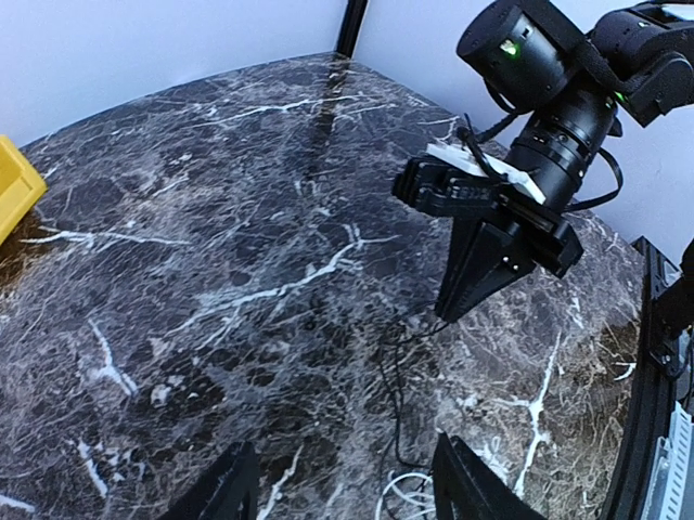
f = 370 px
Depth aside, aligning with the yellow bin at (23, 186) needs a move of 283 millimeters left and 49 millimeters up.
Projected onto the approach axis, the distance from the fingertips to the yellow bin at (23, 186) comes to 185 millimeters.
